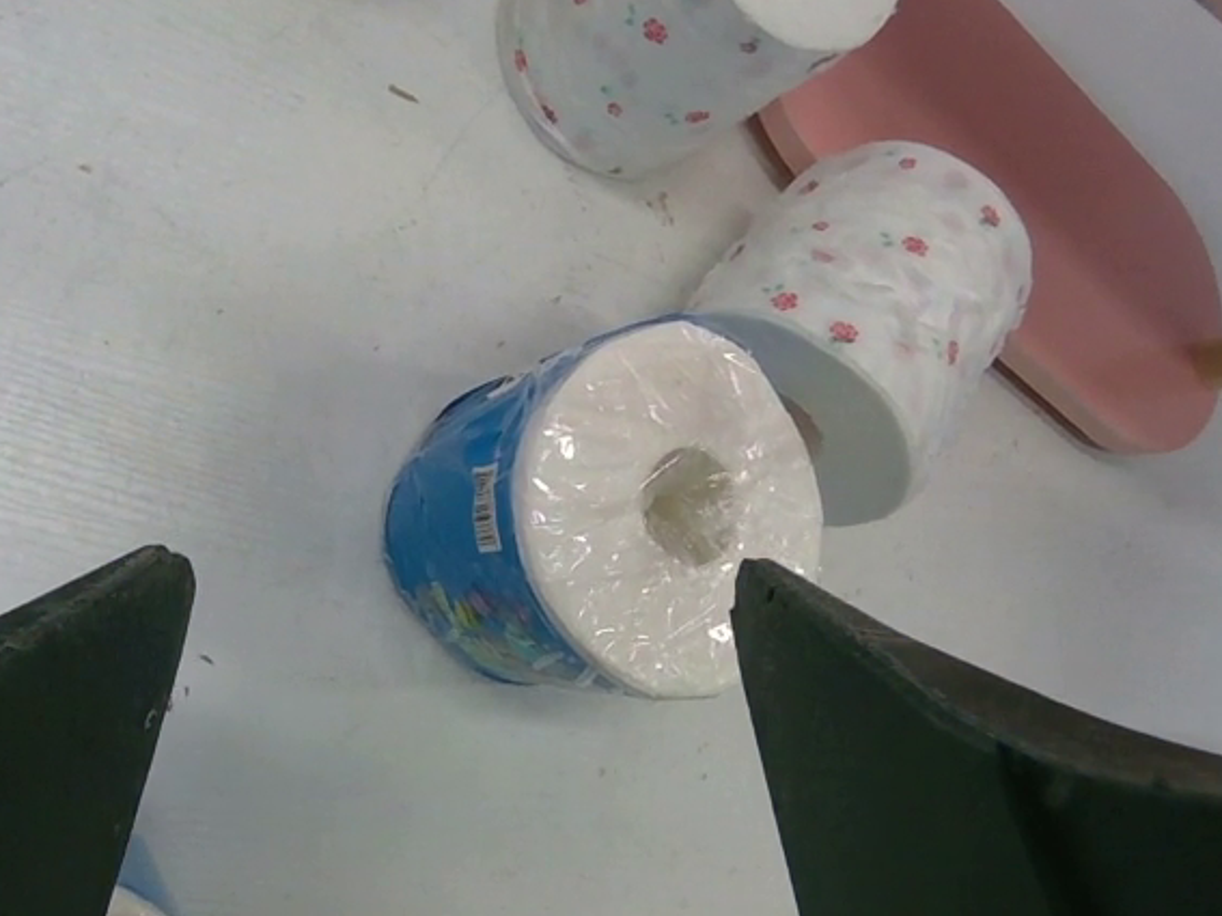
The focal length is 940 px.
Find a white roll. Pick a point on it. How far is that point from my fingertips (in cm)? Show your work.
Where the fingertips would meet: at (456, 572), depth ≈ 14.9 cm
White roll: at (871, 283), depth ≈ 32.2 cm
Forward = object depth - fingertip depth = 32.2 - 14.9 = 17.3 cm
Right of the fingertips ≈ 13.8 cm
Down from the fingertips ≈ -8.0 cm
Straight-line distance = √(forward² + right² + down²) = √(17.3² + 13.8² + (-8.0)²) = 23.5 cm
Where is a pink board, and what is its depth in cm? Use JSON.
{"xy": [979, 98], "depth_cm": 48.4}
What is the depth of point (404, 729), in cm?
33.2
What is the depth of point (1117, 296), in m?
0.521
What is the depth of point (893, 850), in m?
0.090
